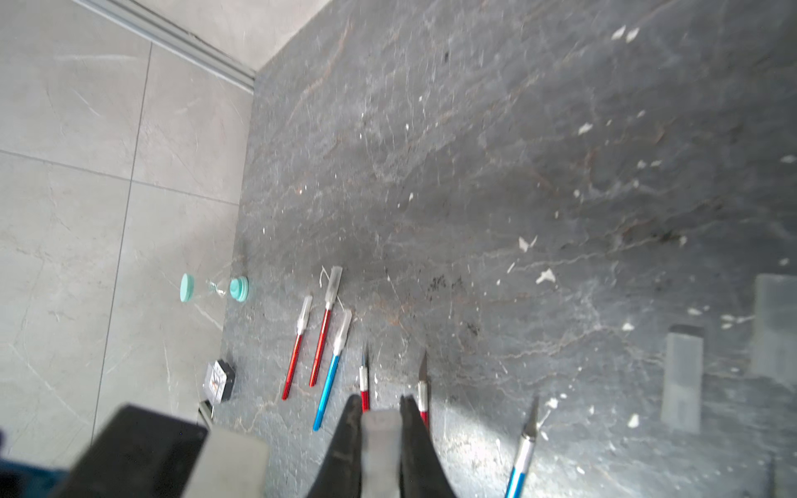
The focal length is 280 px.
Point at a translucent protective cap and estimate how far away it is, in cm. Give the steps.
Pixel: (336, 272)
Opposite edges: (329, 303), (337, 266)
Apparent size = √((337 - 329)² + (303 - 266)²) = 38 px
Real size ≈ 4.2 cm
Distance = focal length · real size / apparent size = 280 · 4.2 / 38 = 30.9 cm
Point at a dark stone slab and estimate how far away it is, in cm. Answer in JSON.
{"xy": [419, 156], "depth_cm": 26.9}
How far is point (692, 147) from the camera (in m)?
0.143
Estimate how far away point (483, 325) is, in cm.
20.7
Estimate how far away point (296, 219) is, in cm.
42.1
